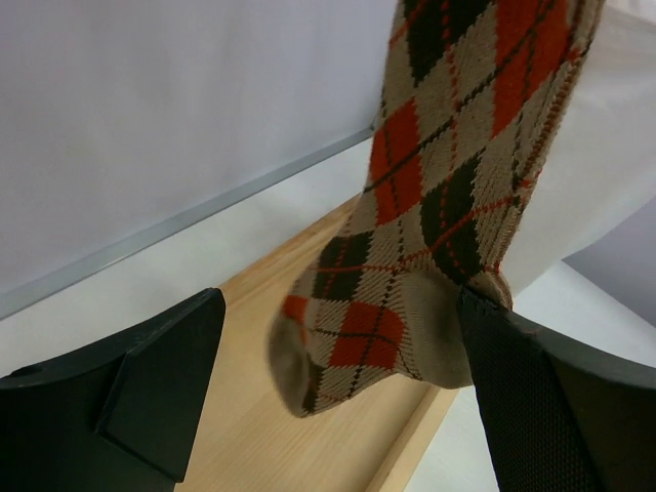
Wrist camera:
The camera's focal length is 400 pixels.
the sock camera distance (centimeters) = 11.1
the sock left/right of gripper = right
